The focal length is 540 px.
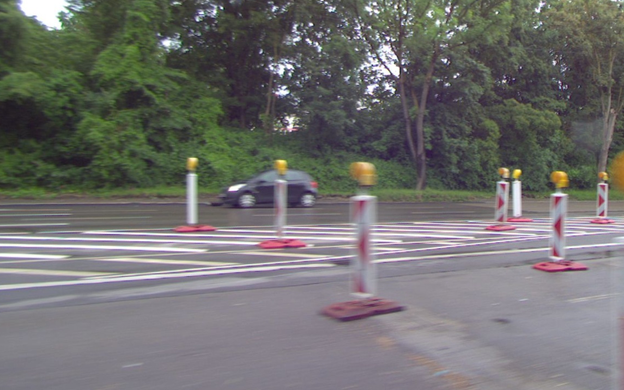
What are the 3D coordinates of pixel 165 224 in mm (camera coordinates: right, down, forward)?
(-3350, 658, 13027)

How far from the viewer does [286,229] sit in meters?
12.6

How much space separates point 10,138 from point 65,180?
278 centimetres

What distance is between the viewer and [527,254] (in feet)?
30.3

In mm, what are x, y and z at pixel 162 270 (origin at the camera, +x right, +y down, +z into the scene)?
(-2093, 1042, 8035)

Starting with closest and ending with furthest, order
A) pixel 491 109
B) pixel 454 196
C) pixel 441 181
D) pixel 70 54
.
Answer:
1. pixel 70 54
2. pixel 454 196
3. pixel 441 181
4. pixel 491 109

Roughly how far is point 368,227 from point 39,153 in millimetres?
20162

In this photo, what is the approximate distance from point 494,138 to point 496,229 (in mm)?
25014

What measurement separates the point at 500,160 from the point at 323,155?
12980mm

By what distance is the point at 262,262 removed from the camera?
8.96 meters

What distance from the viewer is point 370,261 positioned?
5.91 meters

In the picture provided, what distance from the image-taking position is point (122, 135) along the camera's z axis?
75.5 ft

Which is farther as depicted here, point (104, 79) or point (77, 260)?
point (104, 79)

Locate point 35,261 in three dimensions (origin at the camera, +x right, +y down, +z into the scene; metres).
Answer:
(-4.02, 0.94, 8.54)

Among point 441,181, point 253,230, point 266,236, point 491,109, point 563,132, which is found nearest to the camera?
point 266,236

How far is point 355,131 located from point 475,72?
7.40 meters

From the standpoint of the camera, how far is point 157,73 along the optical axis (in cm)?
2463

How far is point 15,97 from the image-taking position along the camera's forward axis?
20501 millimetres

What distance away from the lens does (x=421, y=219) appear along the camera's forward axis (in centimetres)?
1518

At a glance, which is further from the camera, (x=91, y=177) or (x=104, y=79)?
(x=104, y=79)

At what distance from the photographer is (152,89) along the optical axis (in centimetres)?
2447

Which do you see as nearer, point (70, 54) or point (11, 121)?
point (11, 121)

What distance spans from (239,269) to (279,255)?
234cm
